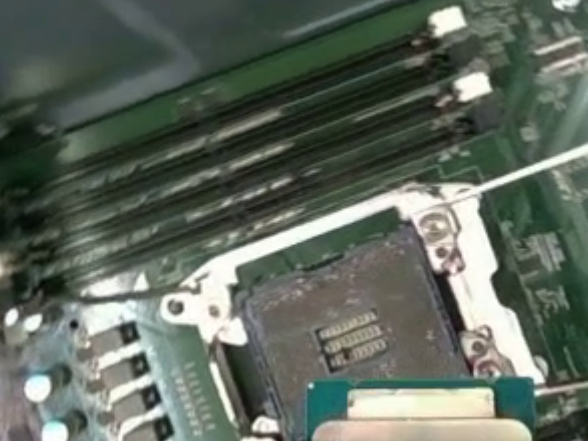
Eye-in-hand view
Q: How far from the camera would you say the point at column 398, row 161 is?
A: Roughly 23.9cm.
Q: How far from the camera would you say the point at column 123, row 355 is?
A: Roughly 25.2cm.
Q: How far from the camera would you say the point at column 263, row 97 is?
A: Roughly 24.6cm.
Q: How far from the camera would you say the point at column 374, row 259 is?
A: Roughly 24.0cm.
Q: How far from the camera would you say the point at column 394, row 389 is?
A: Roughly 15.7cm.
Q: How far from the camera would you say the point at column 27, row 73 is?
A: Roughly 20.1cm.
